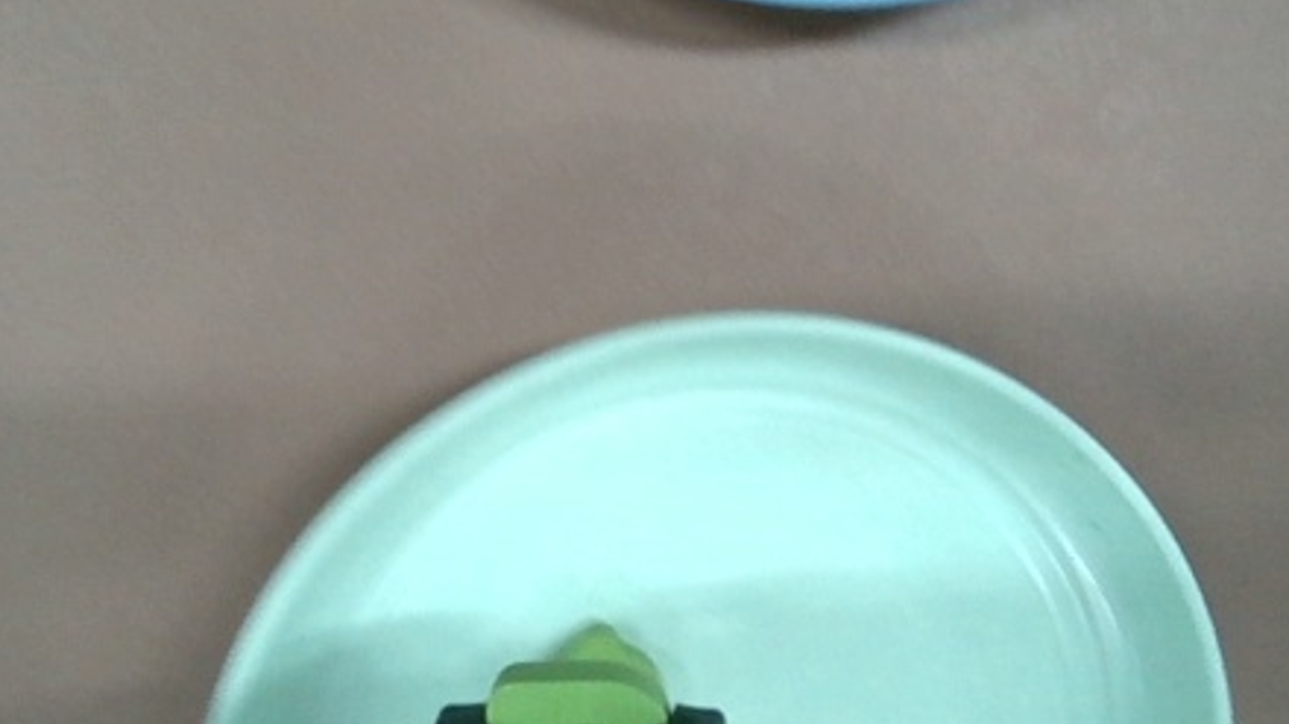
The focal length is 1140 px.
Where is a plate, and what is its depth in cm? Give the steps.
Position in the image: (859, 543)
Endpoints: (272, 574), (1221, 682)
Size in pixels = √((1221 - 272)² + (682 - 574)²) = 955 px
Actual size ≈ 18.0 cm
Distance = focal length × actual size / size in pixels = 1140 × 18.0 / 955 = 21.5 cm
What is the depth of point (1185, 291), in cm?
23.7
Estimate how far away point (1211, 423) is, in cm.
24.2
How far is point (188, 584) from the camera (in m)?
0.213
